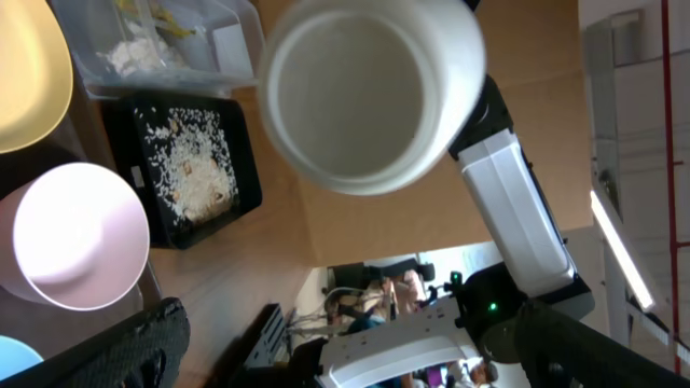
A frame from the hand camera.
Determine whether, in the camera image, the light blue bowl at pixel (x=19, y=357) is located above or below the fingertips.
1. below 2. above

1

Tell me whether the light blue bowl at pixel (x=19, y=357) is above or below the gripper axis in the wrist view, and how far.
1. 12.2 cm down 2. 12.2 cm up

1

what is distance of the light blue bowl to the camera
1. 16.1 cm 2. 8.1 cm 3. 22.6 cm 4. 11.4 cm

3

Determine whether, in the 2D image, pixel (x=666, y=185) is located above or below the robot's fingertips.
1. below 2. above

2

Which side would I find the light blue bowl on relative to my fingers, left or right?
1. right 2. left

2

